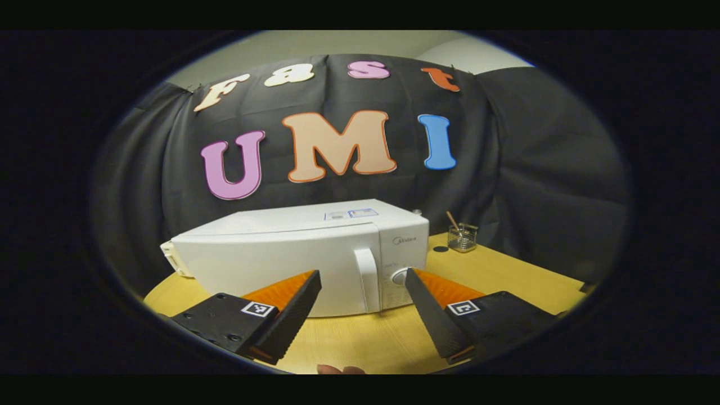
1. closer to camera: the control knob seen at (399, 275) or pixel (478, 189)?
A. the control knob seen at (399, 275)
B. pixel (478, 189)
A
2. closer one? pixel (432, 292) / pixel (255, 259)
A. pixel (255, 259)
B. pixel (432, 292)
B
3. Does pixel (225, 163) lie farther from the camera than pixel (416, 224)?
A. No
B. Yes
B
